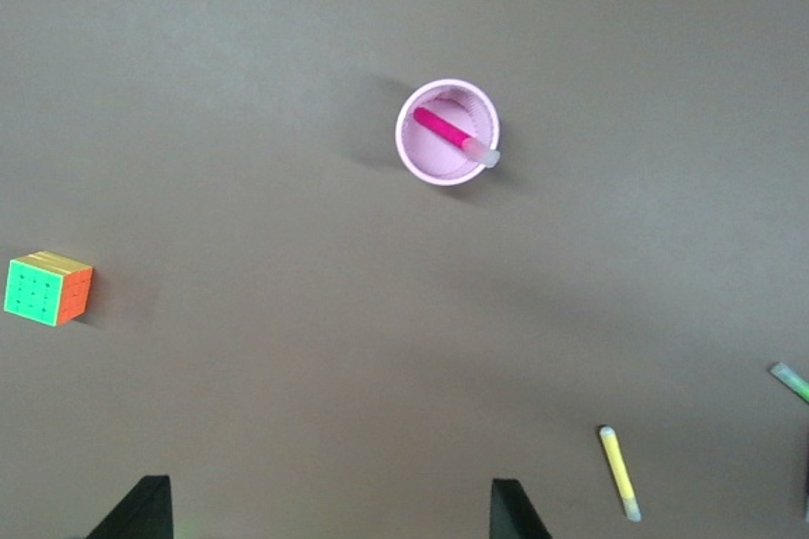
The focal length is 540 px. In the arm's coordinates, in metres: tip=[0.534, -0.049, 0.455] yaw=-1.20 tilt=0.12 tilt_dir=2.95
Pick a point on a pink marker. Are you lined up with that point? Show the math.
Pink marker: at (468, 144)
Going straight down, the gripper lands at: (383, 285)
Offset right in the image ≈ 0.082 m
Offset up in the image ≈ 0.142 m
Image right, in the arm's axes = (cos(yaw), sin(yaw)) = (cos(-1.20), sin(-1.20)) = (0.362, -0.932)
Image up, in the arm's axes = (-sin(yaw), cos(yaw)) = (0.932, 0.362)
Move = offset right × image right + offset up × image up = 0.082 × (0.362, -0.932) + 0.142 × (0.932, 0.362) = (0.162, -0.025) m
Goal = tip + move = (0.534, -0.049) + (0.162, -0.025) = (0.696, -0.074) m
Length of the move = √(0.162² + (-0.025)²) = 0.164 m
Lined up (within 0.02 m)? 0.164 ≥ 0.02, so no
